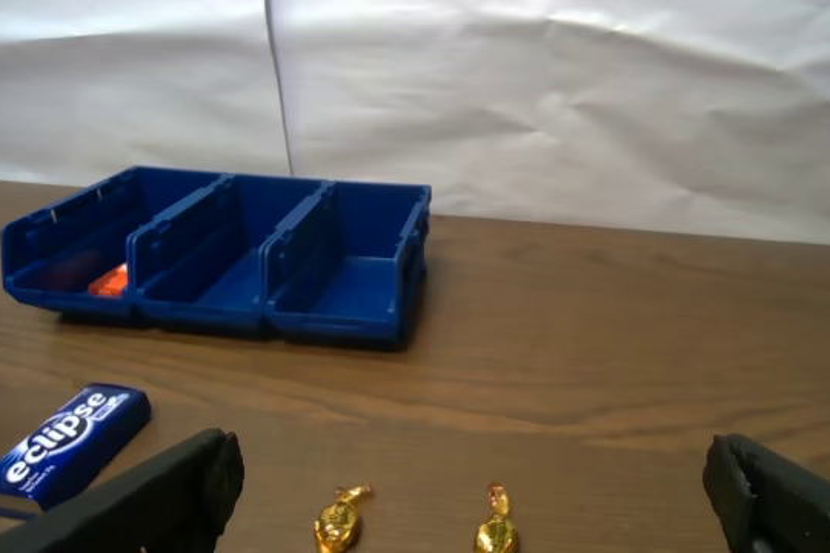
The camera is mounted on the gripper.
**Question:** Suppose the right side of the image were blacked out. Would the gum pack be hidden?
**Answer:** no

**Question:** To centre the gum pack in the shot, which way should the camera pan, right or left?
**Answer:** left

